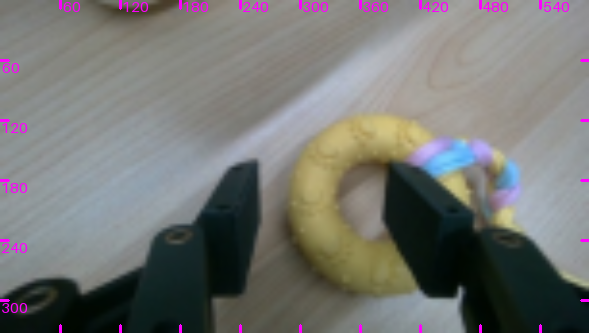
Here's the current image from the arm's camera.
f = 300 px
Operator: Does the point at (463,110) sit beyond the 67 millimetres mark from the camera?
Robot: Yes
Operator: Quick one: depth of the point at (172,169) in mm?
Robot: About 128 millimetres
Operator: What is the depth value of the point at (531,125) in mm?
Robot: About 145 millimetres
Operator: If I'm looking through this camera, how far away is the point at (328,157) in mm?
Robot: About 113 millimetres
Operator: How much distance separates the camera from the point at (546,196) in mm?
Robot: About 135 millimetres
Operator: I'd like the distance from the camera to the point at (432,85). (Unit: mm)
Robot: About 147 millimetres
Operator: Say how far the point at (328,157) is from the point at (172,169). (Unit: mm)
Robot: About 66 millimetres
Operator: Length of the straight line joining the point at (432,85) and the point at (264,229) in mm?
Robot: About 106 millimetres
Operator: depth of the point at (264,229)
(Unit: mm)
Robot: About 123 millimetres
